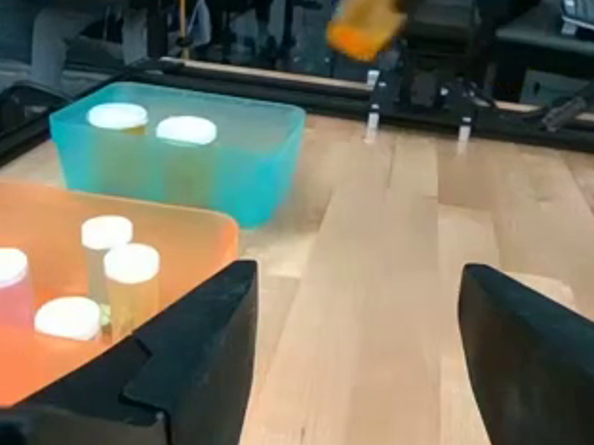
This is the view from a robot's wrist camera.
Q1. Find out if point (591, 272) is farther than 20 centimeters from the camera
True or false?
A1. True

Q2. Given point (591, 388) and point (431, 12), return the one closer to the camera.
A2. Point (591, 388) sits closer.

Q3. Which sits closer to the camera, point (18, 44) or point (532, 293), in this frame?
A3. That would be point (532, 293).

Q4. What distance is point (509, 255) from the camera at? Use cm.
A4. 47.4 centimeters, roughly.

